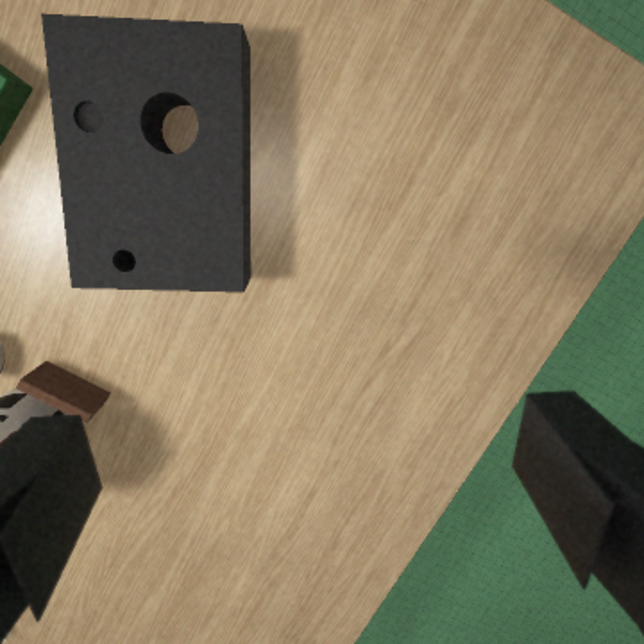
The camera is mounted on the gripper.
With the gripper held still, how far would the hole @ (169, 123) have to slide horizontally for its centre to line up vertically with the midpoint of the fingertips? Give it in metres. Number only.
0.109
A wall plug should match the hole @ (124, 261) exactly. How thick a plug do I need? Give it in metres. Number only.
0.014
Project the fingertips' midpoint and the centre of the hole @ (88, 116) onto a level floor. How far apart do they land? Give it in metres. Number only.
0.144
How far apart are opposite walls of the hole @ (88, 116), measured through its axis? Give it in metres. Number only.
0.016
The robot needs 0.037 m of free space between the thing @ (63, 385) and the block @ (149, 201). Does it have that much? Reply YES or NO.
YES.
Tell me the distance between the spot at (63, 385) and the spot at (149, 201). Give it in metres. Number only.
0.151
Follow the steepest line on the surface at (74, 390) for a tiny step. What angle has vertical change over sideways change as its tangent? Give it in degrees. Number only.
90
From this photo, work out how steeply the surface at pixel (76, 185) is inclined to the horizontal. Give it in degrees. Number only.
0
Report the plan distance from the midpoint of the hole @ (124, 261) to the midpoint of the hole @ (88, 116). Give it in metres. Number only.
0.081
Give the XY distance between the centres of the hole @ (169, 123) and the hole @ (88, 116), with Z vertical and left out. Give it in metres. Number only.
0.044
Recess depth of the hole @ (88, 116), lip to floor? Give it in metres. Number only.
0.005
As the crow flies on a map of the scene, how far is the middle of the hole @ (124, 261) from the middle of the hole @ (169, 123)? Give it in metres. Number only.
0.083
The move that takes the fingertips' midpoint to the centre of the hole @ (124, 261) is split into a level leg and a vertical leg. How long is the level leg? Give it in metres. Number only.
0.105
